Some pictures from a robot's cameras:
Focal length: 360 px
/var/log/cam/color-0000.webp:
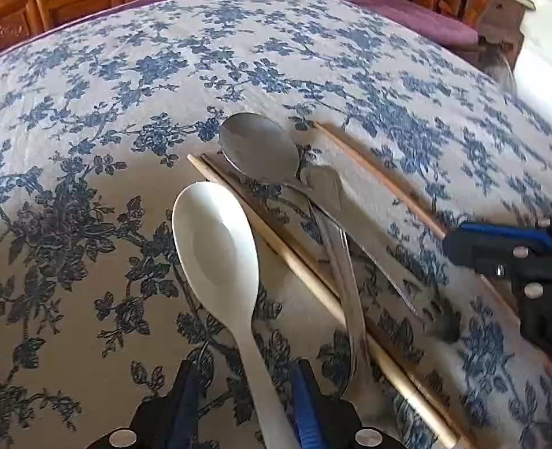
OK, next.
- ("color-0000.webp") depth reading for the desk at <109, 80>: 272 mm
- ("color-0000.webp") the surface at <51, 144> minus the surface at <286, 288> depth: 65 mm
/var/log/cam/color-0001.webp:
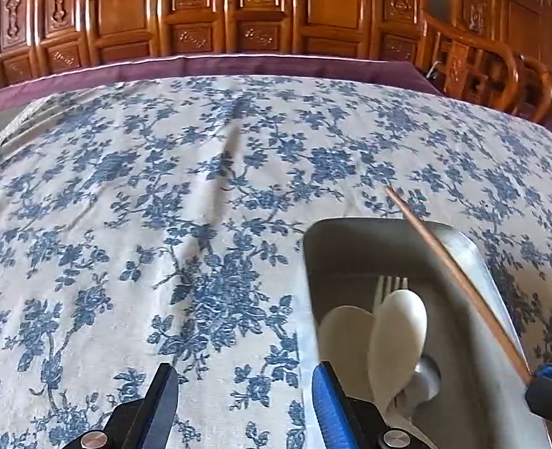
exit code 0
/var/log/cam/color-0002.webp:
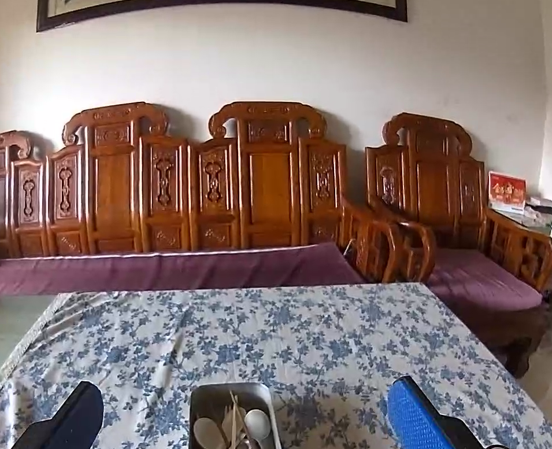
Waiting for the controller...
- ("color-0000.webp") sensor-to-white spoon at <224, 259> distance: 144 mm
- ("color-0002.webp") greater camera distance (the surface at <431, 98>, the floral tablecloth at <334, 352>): The surface at <431, 98>
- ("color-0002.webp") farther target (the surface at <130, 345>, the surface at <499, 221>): The surface at <499, 221>
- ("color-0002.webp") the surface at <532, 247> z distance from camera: 1286 mm
